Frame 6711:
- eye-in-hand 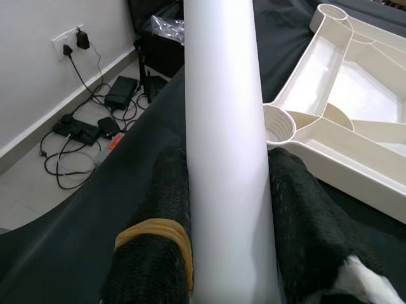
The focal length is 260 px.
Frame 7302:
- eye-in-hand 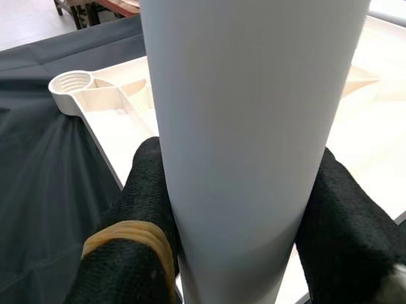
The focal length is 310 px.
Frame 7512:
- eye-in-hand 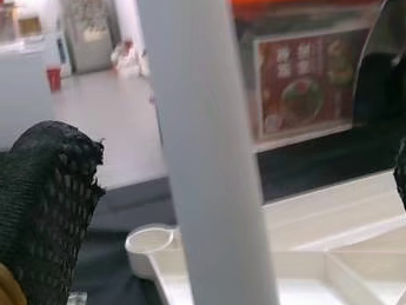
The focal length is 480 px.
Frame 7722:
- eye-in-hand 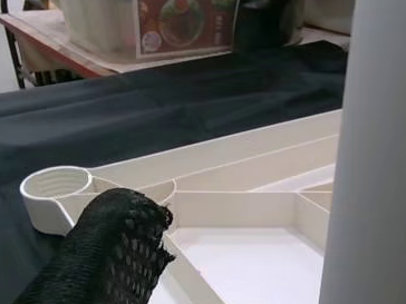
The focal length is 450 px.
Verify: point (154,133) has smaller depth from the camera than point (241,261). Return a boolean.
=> false
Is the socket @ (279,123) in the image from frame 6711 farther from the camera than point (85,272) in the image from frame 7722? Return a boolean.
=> true
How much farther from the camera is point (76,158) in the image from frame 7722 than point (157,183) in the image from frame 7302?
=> 42.7 centimeters
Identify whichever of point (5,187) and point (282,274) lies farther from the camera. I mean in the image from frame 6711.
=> point (5,187)
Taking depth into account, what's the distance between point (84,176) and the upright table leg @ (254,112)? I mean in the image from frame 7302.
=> 25.6 centimeters
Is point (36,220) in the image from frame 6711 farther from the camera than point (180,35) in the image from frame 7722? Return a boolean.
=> false
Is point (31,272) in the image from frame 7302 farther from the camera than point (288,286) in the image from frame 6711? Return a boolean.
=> true
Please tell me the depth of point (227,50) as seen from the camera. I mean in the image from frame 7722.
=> 93.2 centimeters
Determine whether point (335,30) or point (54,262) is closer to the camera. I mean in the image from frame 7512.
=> point (54,262)
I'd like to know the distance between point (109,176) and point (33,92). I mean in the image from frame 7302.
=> 17.6 centimeters
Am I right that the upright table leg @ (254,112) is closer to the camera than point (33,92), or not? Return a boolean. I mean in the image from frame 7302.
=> true
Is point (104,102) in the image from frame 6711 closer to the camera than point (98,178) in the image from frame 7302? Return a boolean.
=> false
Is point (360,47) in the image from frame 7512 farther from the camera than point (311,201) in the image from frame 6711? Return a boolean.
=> true
